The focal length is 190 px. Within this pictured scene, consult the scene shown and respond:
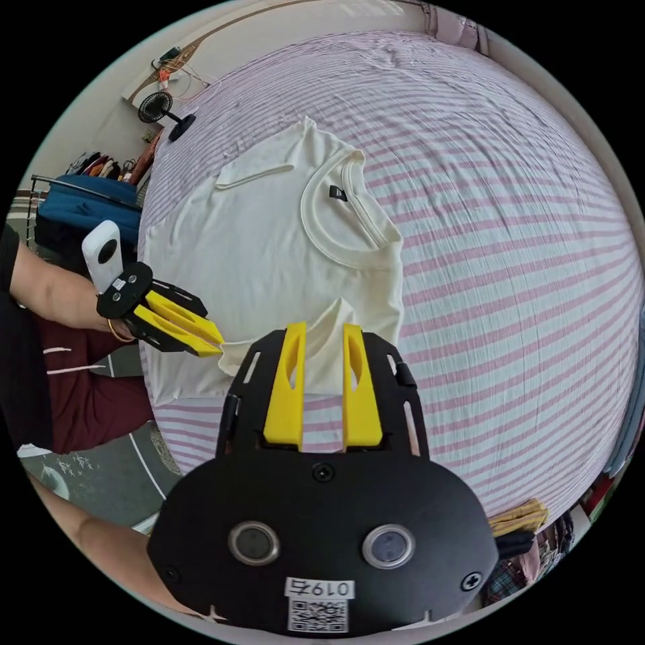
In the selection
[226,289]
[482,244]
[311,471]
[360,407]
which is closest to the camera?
[311,471]

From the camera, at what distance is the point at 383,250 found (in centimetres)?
19.4

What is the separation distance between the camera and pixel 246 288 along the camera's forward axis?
0.28 m

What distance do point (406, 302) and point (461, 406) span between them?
158 mm

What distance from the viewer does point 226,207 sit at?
0.30 meters

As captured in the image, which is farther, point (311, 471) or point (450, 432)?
point (450, 432)

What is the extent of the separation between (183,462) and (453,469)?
2.163ft

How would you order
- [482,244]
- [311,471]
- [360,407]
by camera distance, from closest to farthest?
[311,471] < [360,407] < [482,244]

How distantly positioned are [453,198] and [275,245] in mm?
272

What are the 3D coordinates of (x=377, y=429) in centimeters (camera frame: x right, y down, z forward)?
(1.9, 3.7, 6.0)

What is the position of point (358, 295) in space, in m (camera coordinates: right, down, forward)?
(0.041, -0.037, 0.225)

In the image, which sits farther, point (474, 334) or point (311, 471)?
point (474, 334)

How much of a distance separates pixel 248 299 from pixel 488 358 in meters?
0.35

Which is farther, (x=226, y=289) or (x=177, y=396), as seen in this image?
(x=177, y=396)

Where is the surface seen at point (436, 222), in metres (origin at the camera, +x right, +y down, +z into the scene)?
(0.147, -0.136, 0.200)

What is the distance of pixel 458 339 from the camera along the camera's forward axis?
0.642 feet

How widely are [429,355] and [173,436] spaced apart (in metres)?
0.64

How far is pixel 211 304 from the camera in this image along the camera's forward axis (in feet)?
0.99

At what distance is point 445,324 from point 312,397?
201 millimetres

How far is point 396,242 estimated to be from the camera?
0.18 m

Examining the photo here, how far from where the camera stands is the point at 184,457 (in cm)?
36.2

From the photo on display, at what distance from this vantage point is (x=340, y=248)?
0.23 metres

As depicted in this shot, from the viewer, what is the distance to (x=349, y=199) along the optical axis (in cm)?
22.2
